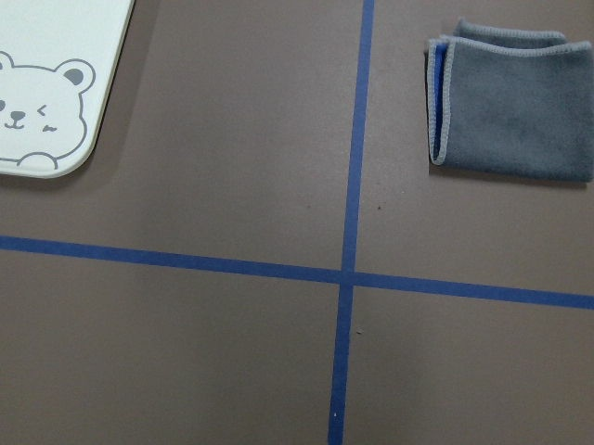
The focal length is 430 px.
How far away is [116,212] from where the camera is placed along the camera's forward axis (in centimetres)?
32.4

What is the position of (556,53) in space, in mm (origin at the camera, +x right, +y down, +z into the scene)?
(212, -138, 351)

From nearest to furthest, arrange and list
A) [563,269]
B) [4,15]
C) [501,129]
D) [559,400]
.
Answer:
1. [559,400]
2. [563,269]
3. [501,129]
4. [4,15]

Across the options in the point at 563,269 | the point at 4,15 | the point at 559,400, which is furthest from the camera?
the point at 4,15

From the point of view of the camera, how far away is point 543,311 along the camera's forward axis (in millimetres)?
310

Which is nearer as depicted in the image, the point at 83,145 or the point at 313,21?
the point at 83,145

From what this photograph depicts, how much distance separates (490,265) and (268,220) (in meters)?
0.169

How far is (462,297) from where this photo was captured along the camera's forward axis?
0.311m

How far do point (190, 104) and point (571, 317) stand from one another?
33.3 centimetres

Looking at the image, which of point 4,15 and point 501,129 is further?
point 4,15

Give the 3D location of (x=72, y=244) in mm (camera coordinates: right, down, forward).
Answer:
(-166, 17, 317)

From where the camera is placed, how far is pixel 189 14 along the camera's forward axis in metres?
0.377

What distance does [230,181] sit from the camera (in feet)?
1.093

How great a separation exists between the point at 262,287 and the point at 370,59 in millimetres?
214

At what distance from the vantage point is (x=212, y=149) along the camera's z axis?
1.117 feet

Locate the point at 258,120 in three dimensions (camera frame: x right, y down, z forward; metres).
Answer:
(-0.032, -0.082, 0.349)

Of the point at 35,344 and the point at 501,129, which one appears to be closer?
the point at 35,344

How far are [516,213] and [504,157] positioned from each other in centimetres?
4.5

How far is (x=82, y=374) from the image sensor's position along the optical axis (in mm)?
291

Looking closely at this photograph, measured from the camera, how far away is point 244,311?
305 millimetres

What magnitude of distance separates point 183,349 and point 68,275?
101mm

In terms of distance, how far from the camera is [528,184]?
1.109 ft

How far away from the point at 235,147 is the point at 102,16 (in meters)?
0.175
